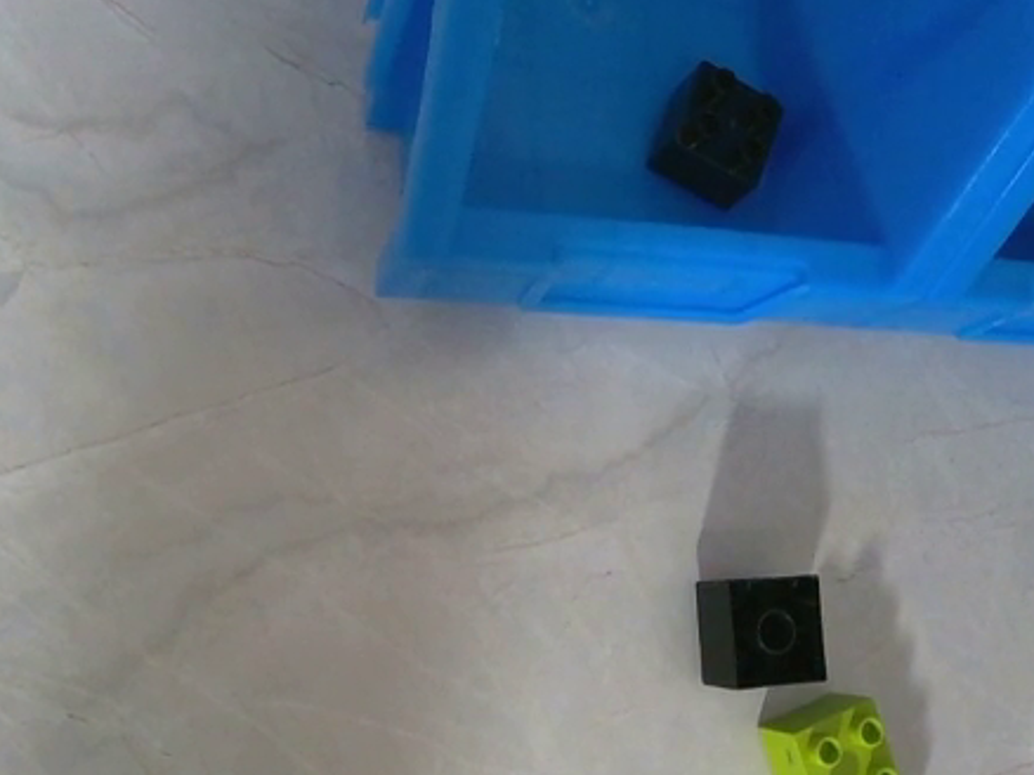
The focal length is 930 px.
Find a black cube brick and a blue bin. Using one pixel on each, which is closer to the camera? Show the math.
Black cube brick: at (721, 126), depth ≈ 28.9 cm
Blue bin: at (936, 55), depth ≈ 24.6 cm
Comparison: 24.6 < 28.9
Closer: blue bin
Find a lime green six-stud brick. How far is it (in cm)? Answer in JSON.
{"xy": [825, 747], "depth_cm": 27.7}
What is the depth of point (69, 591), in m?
0.240
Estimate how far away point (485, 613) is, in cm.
27.1
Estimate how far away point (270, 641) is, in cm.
25.3
